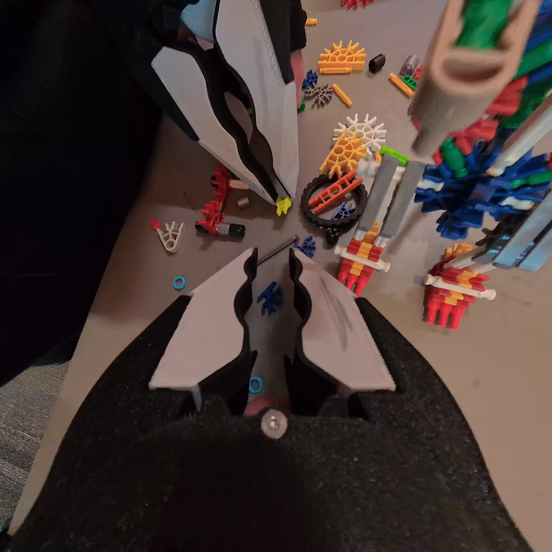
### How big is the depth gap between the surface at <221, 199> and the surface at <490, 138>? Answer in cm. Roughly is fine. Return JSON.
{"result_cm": 11}

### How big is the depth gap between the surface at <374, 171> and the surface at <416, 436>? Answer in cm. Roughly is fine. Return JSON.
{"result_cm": 4}

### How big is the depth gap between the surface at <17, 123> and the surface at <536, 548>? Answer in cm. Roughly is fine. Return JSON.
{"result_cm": 2}

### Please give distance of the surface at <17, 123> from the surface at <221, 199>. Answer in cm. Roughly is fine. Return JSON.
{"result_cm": 12}

